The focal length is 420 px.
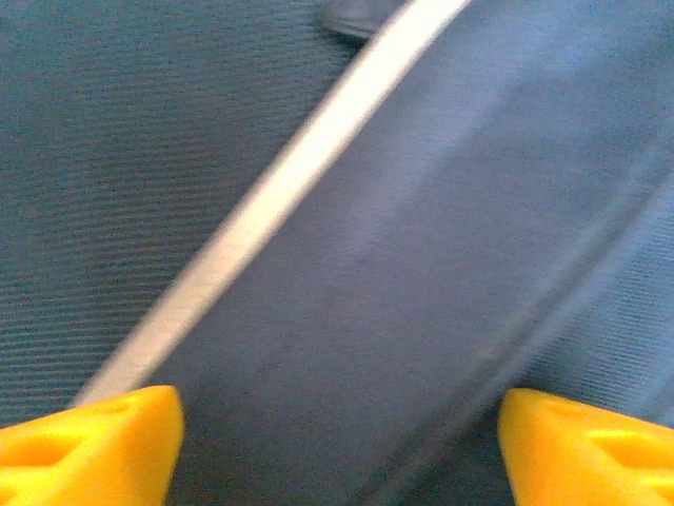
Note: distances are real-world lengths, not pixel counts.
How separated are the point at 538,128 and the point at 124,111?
0.320ft

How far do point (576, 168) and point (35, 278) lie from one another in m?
0.131

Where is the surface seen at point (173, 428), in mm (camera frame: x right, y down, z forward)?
(-35, 38, 90)

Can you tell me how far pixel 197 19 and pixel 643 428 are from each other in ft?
0.414

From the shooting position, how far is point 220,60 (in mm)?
99

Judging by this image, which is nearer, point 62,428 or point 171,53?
point 62,428

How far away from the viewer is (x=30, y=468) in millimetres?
61

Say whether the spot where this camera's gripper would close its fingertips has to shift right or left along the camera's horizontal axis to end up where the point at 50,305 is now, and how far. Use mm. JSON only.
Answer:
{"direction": "left", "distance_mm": 71}

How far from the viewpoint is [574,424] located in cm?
7.3

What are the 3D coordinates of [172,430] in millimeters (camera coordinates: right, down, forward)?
(-35, 38, 89)

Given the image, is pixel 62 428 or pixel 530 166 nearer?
pixel 62 428

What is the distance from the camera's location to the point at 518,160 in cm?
9.4

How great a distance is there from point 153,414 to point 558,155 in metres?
0.103

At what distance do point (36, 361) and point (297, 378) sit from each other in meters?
0.064

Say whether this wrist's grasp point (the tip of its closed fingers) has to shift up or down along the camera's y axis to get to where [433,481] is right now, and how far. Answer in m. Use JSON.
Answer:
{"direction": "down", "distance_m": 0.021}

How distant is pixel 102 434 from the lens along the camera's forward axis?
0.069 m

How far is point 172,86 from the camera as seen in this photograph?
3.92 inches

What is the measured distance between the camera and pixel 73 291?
0.101 meters

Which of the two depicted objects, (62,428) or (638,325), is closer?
(62,428)

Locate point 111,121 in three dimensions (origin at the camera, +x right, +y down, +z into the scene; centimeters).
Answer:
(-5.4, -3.2, 10.0)

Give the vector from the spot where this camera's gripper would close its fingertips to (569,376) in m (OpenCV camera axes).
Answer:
(0.055, -0.005, 0.006)

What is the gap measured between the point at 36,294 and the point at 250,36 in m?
0.082

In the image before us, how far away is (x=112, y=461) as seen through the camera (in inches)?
2.65

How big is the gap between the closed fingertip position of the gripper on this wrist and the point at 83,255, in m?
0.072

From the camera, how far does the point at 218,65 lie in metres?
0.099
